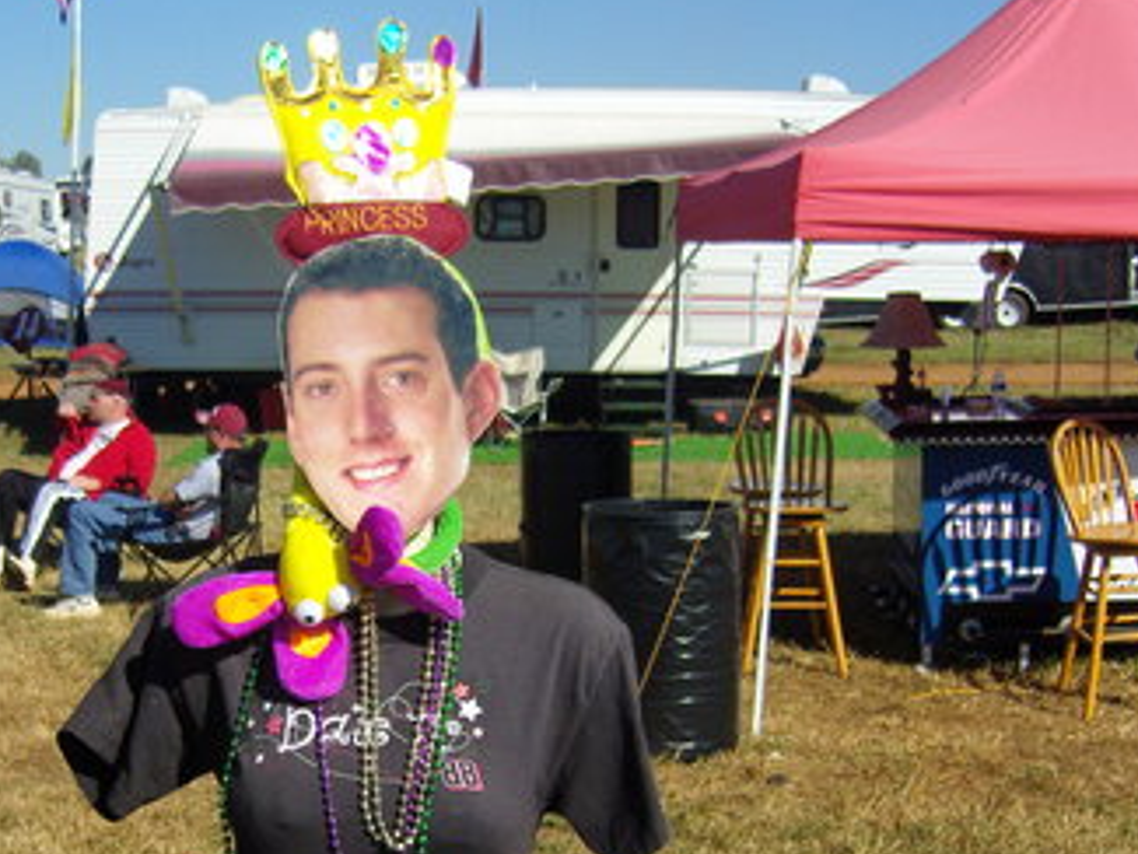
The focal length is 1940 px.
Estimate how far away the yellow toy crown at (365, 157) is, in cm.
172.0
